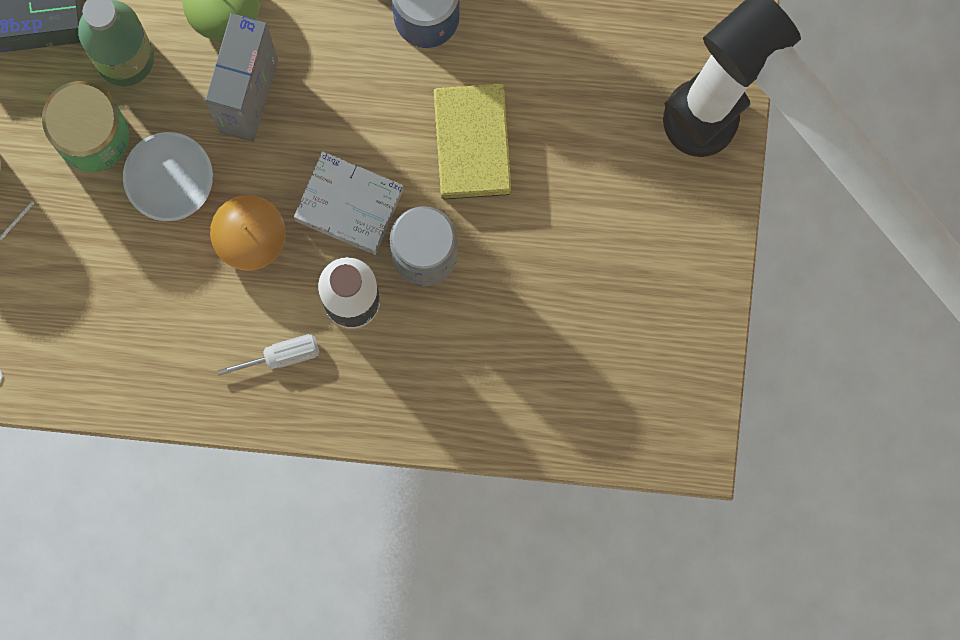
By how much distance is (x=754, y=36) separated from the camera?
276.8 cm

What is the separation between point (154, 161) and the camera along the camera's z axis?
10.725 ft

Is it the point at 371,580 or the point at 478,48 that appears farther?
the point at 371,580

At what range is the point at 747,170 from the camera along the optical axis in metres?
3.27

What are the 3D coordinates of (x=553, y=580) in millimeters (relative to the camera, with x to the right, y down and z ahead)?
(92, 326, 4101)

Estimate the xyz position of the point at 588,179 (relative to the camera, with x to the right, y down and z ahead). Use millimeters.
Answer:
(108, -140, 3274)

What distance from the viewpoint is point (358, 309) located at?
10.264 ft

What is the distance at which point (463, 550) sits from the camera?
4104 mm

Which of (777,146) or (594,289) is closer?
(594,289)

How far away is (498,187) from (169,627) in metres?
1.08

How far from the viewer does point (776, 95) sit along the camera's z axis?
109.87 inches

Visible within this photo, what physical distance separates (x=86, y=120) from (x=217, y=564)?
106.1 centimetres

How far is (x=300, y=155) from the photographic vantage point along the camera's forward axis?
327.5cm

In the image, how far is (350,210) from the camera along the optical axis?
3.24 meters

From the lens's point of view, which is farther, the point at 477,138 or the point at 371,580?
the point at 371,580

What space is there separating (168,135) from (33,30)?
168mm

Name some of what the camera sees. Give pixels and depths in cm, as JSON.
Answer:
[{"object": "box", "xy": [242, 77], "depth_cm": 308.9}, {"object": "sponge", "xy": [472, 141], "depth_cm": 324.4}]

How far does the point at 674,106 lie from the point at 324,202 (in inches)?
14.23
